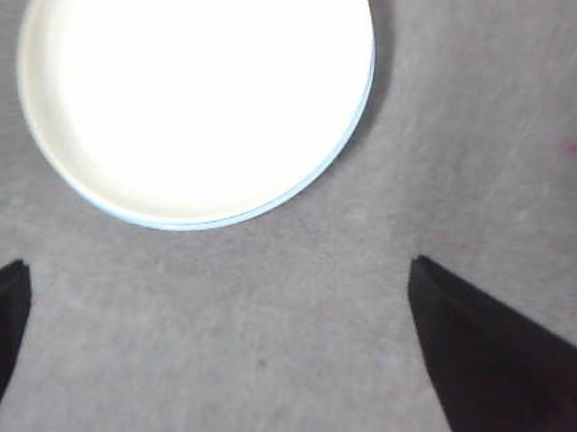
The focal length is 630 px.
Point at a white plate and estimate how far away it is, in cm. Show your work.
Location: (195, 57)
Opposite edges: (18, 55), (373, 55)
Size in the image = 373 - 18 = 355 px
Physical size ≈ 21.3 cm
Distance from the camera = focal length · physical size / size in the image = 630 · 21.3 / 355 = 37.8 cm
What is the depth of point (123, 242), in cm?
35.8
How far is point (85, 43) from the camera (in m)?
0.40
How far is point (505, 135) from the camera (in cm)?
33.5
